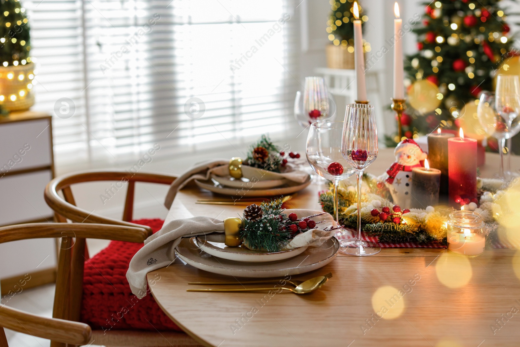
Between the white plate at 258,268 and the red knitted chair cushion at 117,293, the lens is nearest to the white plate.
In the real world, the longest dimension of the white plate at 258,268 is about 25 cm.
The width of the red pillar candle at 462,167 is 5 cm.
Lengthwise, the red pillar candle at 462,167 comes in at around 14 cm.
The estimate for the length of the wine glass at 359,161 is 25 cm.
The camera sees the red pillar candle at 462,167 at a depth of 136 cm.
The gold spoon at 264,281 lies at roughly 116 cm from the camera.
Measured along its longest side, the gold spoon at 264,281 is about 22 cm.
